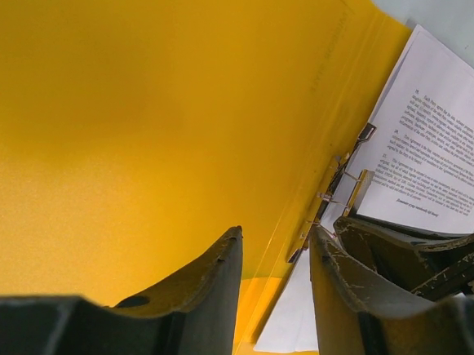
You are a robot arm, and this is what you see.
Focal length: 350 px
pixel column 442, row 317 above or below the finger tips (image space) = below
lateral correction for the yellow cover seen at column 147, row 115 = left
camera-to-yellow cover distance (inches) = 8
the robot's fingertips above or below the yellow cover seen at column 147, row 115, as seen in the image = below
